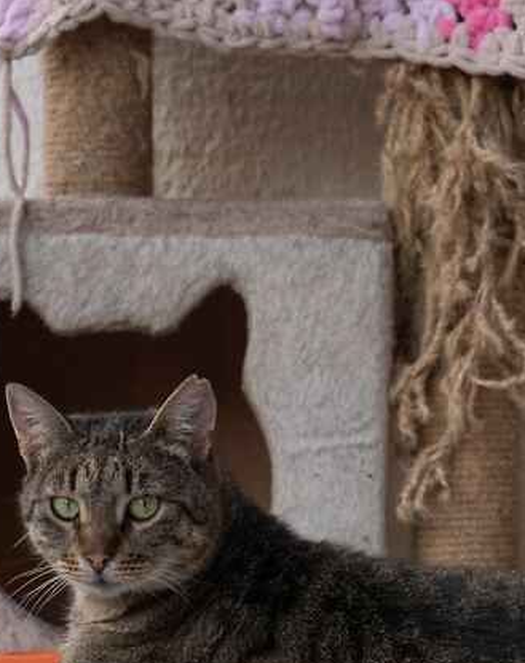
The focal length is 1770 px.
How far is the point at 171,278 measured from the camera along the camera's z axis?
2.47 m

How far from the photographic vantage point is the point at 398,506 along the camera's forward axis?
2.60 metres

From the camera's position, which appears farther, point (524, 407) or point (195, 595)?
point (524, 407)

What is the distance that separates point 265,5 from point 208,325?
0.74 meters

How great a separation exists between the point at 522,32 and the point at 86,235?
661 millimetres

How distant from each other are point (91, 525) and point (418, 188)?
31.4 inches

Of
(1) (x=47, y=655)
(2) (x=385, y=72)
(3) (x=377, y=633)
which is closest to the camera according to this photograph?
(3) (x=377, y=633)

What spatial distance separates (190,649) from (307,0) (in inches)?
38.5

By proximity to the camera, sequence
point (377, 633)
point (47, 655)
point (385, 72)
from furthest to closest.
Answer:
point (385, 72)
point (47, 655)
point (377, 633)

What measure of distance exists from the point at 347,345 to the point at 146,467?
1.73 feet

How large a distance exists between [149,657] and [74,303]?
0.66 meters

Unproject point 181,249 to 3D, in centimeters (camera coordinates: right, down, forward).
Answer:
(-11, -11, 247)

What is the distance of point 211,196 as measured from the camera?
291 centimetres

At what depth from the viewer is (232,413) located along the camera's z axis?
3.12 meters

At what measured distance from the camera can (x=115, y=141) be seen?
2568 millimetres

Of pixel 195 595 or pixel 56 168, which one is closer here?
pixel 195 595

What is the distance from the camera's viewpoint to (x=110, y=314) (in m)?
2.48

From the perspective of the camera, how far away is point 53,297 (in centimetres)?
247

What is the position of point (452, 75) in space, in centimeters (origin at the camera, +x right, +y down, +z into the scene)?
(27, -36, 253)

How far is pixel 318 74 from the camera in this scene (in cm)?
289

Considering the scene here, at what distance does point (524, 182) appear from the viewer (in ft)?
8.19

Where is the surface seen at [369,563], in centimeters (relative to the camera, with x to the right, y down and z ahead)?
(12, 27, 206)

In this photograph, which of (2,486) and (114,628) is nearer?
(114,628)
